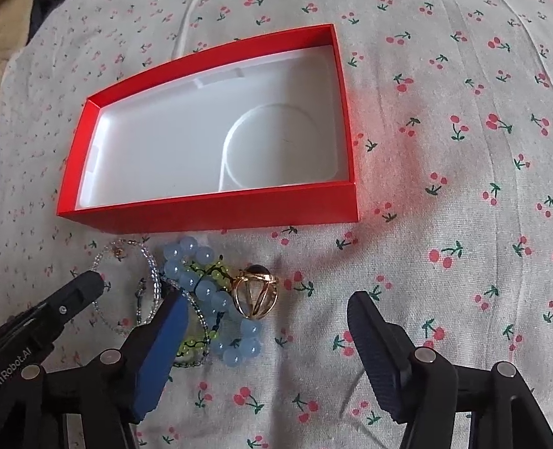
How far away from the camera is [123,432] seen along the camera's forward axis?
48 mm

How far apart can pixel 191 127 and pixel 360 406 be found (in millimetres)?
180

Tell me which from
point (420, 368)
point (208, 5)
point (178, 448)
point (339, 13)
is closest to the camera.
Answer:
point (420, 368)

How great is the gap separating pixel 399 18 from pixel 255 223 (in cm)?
18.4

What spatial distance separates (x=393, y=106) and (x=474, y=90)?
58 mm

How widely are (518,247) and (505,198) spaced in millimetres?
27

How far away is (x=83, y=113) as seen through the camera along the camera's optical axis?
0.174 meters

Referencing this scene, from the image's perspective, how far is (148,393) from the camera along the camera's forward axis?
0.225 ft

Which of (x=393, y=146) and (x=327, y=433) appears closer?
(x=327, y=433)

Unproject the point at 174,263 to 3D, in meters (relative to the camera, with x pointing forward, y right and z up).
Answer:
(0.162, -0.058, -0.022)

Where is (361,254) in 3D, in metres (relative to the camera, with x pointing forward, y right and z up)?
(0.150, 0.044, -0.016)

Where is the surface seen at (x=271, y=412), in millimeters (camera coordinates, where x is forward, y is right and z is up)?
(143, -2, -105)

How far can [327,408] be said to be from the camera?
13.3 cm

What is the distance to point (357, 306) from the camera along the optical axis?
100 mm

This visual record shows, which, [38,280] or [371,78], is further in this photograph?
[38,280]

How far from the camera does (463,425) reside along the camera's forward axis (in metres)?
0.102

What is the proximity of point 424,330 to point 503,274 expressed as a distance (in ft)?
0.168

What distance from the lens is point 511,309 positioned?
0.114m

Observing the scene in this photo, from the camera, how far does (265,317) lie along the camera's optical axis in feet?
0.528

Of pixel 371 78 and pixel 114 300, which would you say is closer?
pixel 371 78

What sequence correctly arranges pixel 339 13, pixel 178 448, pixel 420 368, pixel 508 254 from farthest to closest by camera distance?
pixel 339 13 → pixel 178 448 → pixel 508 254 → pixel 420 368

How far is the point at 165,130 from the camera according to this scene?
0.169m

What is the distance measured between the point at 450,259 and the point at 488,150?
0.068 meters
